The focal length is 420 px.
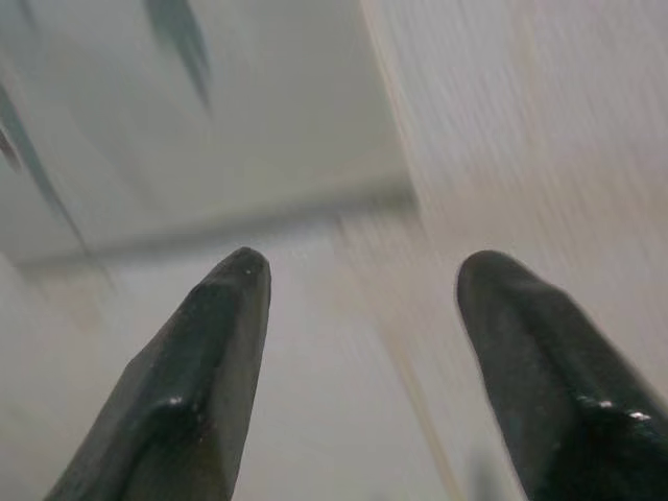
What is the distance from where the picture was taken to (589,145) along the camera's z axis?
0.117 meters

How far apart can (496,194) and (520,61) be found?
0.039 m

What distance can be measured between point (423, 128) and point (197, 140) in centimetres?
8.8

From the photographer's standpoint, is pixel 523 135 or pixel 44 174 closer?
pixel 523 135

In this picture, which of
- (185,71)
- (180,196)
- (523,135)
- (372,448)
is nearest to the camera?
(523,135)

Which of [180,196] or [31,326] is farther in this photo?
[31,326]

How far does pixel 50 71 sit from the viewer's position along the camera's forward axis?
0.180 m

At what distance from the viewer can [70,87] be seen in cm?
18.0

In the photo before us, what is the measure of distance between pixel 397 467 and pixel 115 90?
0.220 meters

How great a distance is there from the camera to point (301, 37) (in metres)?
0.131

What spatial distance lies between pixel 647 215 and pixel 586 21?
5.6cm

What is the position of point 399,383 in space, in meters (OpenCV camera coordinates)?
(0.029, 0.063, 0.190)

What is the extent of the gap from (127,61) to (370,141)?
9.9 cm

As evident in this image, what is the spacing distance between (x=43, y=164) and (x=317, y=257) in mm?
154

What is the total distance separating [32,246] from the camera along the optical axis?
264 millimetres

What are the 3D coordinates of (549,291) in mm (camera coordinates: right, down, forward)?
(38, 8, 74)

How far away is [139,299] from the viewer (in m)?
0.243

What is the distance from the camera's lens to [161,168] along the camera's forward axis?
0.593 ft

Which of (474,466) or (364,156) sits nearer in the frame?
(364,156)

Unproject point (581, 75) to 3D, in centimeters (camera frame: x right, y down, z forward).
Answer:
(6.5, -4.4, 11.0)

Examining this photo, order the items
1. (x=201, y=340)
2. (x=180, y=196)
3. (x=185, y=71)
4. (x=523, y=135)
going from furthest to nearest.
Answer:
(x=180, y=196)
(x=185, y=71)
(x=523, y=135)
(x=201, y=340)

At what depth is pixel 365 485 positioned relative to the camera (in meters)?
0.239

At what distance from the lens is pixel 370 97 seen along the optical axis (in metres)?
0.133
